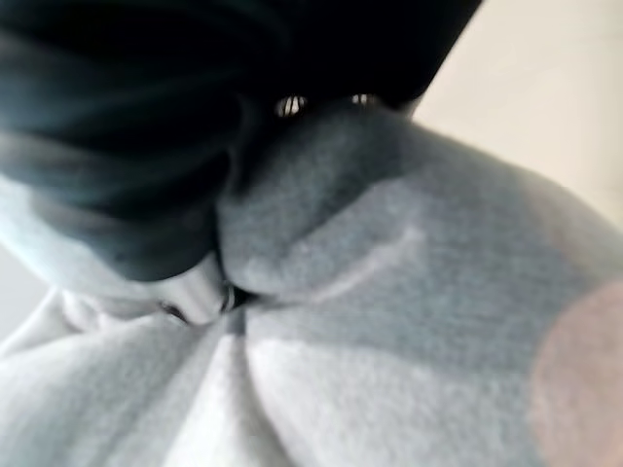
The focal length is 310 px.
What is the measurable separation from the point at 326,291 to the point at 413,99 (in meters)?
0.053

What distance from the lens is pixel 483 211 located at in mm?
60

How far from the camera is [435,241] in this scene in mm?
60

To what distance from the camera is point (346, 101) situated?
0.069 metres

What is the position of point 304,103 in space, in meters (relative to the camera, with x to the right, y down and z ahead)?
(0.002, -0.033, 0.070)

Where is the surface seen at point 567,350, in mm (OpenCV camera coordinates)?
(45, 17, 51)

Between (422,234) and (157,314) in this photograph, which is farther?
(157,314)

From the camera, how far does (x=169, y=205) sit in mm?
61

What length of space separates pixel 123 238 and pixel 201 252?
16 millimetres

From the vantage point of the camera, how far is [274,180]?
68 millimetres

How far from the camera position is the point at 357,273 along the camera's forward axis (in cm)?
6.6

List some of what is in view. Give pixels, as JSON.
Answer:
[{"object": "cloth", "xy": [389, 291]}]

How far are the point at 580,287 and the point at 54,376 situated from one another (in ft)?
0.381

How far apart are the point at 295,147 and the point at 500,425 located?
0.064 meters

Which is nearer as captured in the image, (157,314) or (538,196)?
(538,196)

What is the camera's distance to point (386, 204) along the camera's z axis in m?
0.064

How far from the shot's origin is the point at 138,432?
0.246ft
